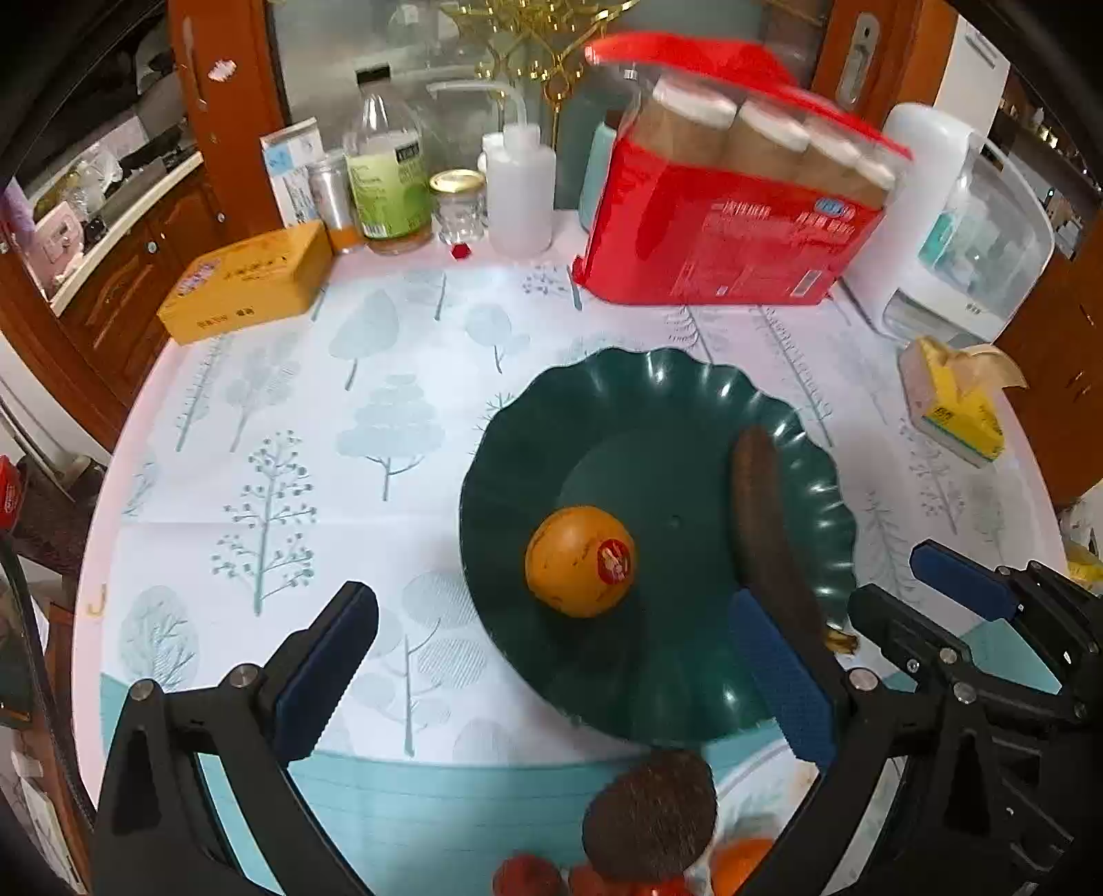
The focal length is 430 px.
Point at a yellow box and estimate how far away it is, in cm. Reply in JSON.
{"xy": [262, 278], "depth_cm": 28.0}
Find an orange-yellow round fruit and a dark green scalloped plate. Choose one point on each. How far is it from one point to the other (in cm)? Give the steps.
Orange-yellow round fruit: at (580, 558), depth ≈ 17.4 cm
Dark green scalloped plate: at (629, 433), depth ≈ 26.6 cm
Gap across the image ≈ 7.0 cm
Depth gap = 26.6 - 17.4 = 9.2 cm
Distance = √(gap across the image² + depth gap²) = √(7.0² + 9.2²) = 11.6 cm
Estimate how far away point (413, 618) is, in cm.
20.9
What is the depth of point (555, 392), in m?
0.257
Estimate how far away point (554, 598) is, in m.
0.181
